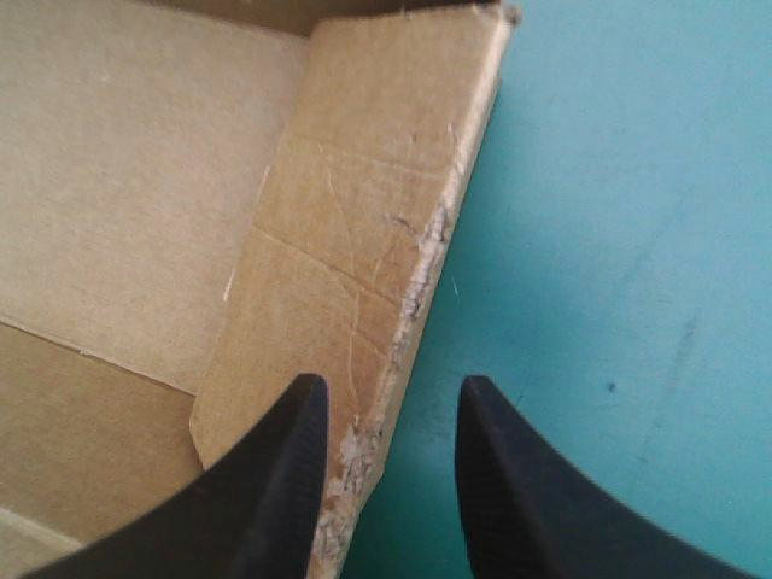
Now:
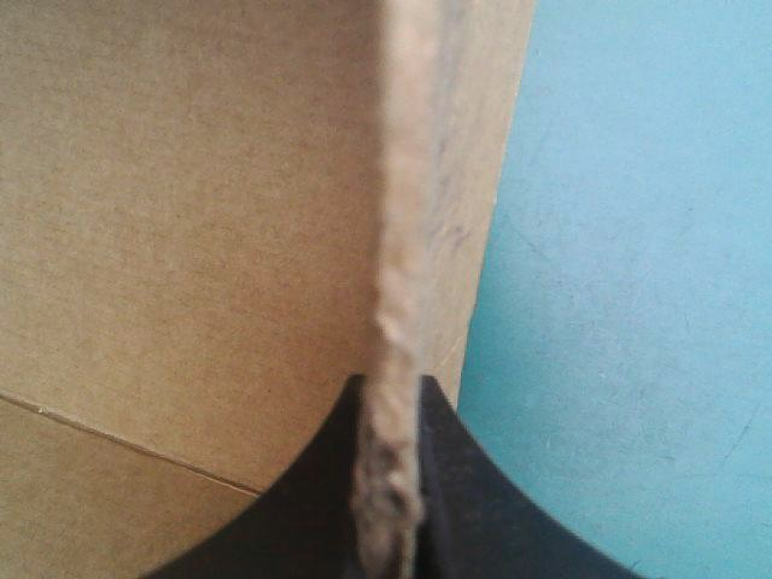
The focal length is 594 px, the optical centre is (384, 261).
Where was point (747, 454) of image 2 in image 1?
hidden
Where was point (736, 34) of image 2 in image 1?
out of view
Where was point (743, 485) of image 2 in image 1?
hidden
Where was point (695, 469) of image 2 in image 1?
hidden
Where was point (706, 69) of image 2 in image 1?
out of view
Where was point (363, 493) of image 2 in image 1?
on the gripper
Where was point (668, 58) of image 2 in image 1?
out of view
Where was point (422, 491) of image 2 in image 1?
on the gripper
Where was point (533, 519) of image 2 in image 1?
on the gripper
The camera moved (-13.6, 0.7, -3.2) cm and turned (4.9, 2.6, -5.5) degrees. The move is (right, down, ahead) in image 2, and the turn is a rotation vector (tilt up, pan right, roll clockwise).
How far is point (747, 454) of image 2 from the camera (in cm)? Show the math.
Same point in image 1: hidden, so can't triangulate
Depth by eye ≈ 28.9 cm
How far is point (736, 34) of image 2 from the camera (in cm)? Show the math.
Same point in image 1: out of view, so can't triangulate
Depth by eye ≈ 30.7 cm
